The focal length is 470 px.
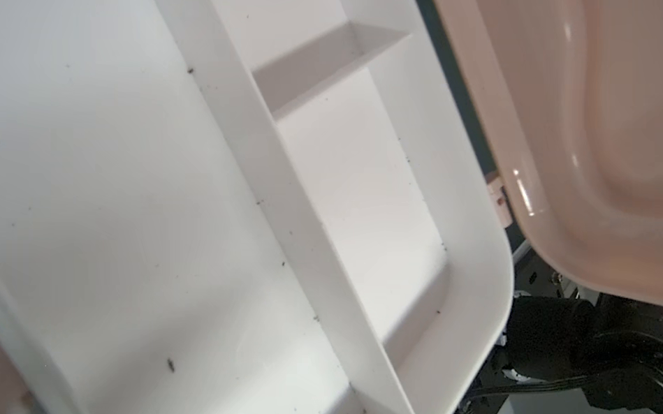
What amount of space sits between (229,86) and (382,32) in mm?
64

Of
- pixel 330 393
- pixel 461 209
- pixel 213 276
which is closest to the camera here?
pixel 213 276

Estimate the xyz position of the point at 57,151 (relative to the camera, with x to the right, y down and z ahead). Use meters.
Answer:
(-0.066, -0.013, 0.108)

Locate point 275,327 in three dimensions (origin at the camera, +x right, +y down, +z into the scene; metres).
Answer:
(-0.019, 0.036, 0.152)

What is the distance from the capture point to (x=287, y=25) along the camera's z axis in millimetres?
150

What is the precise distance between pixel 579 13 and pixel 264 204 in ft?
0.397

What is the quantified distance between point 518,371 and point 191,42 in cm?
35.1

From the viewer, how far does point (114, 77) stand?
4.63 inches

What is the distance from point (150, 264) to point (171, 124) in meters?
0.037

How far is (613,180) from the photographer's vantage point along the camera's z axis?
201 millimetres

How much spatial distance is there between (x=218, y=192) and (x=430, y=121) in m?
0.083

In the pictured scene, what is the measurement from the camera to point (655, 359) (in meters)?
0.299

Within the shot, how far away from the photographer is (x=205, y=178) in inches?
5.35

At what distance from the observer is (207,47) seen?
4.99 inches

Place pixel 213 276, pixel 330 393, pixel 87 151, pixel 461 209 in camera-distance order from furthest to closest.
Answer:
pixel 461 209 > pixel 330 393 > pixel 213 276 > pixel 87 151

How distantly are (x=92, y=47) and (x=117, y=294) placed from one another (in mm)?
60

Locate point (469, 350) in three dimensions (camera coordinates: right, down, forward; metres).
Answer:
(0.051, 0.051, 0.185)

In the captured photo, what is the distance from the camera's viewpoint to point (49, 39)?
10.7 centimetres

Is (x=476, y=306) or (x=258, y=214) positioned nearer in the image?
(x=258, y=214)

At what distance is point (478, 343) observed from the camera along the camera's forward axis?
0.609 feet

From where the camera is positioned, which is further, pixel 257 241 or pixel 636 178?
pixel 636 178

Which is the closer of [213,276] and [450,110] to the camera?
[213,276]

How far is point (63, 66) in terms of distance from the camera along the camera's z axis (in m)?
0.109
